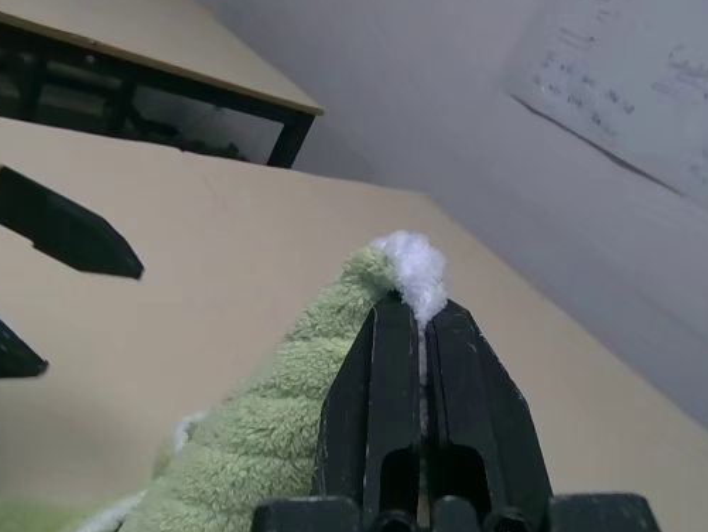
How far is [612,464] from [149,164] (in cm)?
67.6

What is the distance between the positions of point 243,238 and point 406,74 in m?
1.35

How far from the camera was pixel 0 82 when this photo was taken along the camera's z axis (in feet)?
6.06

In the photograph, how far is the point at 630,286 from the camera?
1.35 meters

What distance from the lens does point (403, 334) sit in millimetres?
109

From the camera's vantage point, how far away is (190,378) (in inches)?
17.20

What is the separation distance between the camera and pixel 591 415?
2.408 ft

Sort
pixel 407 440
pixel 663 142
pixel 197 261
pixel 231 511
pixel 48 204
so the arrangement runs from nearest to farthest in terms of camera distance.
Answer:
pixel 407 440 < pixel 231 511 < pixel 48 204 < pixel 197 261 < pixel 663 142

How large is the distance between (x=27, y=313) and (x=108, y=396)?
96 millimetres

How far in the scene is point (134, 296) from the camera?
48.9cm

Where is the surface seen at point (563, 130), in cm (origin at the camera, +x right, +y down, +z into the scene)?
(55.9, -35.6, 147.3)

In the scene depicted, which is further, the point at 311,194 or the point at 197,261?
the point at 311,194

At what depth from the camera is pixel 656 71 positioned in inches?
51.67

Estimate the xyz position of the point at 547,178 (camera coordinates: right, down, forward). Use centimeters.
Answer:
(52.8, -23.2, 150.5)

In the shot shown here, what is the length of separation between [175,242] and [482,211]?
1204mm

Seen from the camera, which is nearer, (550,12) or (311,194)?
(311,194)

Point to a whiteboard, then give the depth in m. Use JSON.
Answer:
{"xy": [704, 38], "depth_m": 1.243}

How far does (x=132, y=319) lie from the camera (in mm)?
462
